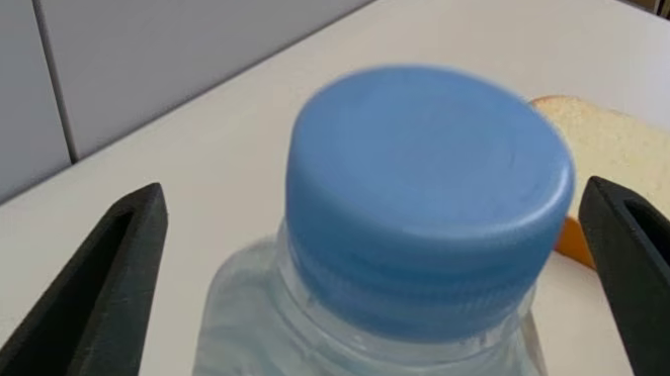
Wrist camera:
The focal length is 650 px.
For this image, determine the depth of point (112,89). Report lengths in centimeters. 32.0
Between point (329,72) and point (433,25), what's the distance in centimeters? 10.0
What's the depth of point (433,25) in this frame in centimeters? 46.7
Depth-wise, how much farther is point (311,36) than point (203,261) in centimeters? 14.8
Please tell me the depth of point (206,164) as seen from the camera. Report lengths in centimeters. 33.8
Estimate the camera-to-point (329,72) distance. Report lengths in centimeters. 41.3
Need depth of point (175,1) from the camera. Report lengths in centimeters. 32.3
